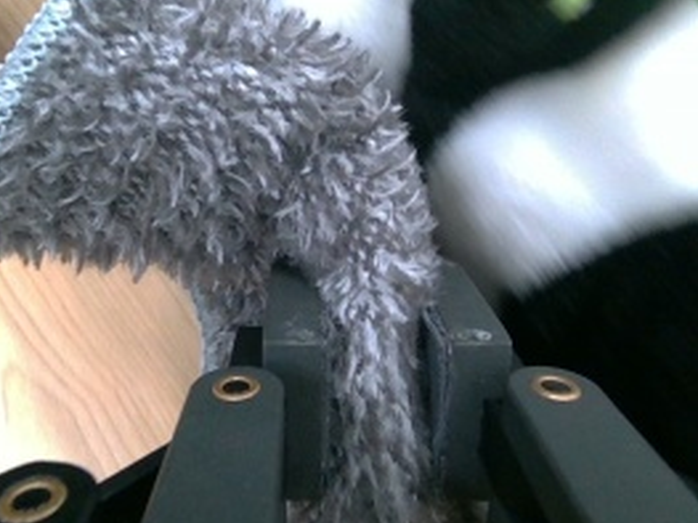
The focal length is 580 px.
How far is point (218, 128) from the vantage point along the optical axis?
0.09 m

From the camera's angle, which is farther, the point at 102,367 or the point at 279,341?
the point at 102,367

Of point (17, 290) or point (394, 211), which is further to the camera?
point (17, 290)

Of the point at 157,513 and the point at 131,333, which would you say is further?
the point at 131,333

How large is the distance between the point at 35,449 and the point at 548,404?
14.0cm

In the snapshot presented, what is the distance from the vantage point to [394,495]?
7.8cm

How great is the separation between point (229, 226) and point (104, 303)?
0.09m

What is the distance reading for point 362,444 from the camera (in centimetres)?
7.9

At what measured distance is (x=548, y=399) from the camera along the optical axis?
71mm

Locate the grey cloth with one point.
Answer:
[205,184]

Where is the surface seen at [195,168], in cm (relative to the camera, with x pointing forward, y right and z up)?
(8.9, -2.4, 1.5)

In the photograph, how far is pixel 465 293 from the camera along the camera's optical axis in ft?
0.29

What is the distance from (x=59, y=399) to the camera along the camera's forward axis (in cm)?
15.7

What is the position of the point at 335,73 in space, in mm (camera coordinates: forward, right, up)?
(88, -2, 29)

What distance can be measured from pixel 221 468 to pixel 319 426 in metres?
0.02

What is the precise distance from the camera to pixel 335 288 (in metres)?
0.09

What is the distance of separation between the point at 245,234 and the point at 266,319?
2.0cm

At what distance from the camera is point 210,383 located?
7.0 cm
